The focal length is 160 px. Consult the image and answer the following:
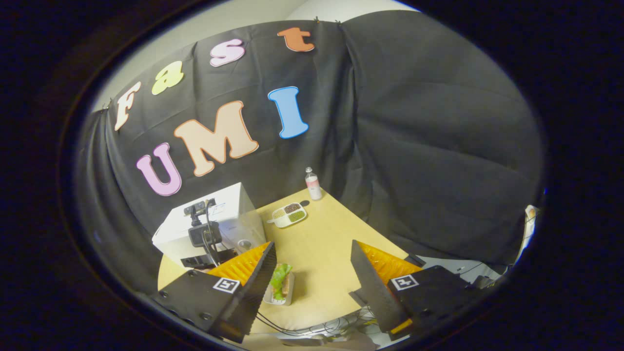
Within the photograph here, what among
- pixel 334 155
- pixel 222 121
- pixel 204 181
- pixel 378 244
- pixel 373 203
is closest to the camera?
pixel 378 244

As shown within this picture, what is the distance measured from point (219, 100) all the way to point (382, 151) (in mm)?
917

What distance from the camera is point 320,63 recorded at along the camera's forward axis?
655 millimetres

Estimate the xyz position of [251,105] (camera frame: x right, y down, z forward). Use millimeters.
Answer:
(-286, -401, 620)

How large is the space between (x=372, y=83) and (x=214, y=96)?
32.21 inches

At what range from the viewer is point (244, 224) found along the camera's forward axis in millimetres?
416

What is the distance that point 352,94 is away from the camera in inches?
30.69

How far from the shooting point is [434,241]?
0.721 m

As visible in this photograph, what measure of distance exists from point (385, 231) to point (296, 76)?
53.59 inches

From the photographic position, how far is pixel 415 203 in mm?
776

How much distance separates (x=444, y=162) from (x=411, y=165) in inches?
7.82

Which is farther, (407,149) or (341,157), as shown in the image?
(341,157)

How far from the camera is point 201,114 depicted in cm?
52.7

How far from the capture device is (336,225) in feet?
1.950

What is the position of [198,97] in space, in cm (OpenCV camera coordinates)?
(-53.9, -44.5, 48.5)

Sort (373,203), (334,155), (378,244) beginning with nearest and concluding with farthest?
(378,244) → (334,155) → (373,203)

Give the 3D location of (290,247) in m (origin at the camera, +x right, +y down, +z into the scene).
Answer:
(-0.083, 0.292, 0.538)

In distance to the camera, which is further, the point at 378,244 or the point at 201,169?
the point at 201,169

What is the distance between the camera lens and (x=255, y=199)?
0.813 metres

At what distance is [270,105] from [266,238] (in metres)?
0.699

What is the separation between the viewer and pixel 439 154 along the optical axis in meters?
0.543

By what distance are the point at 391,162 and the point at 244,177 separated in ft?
2.647
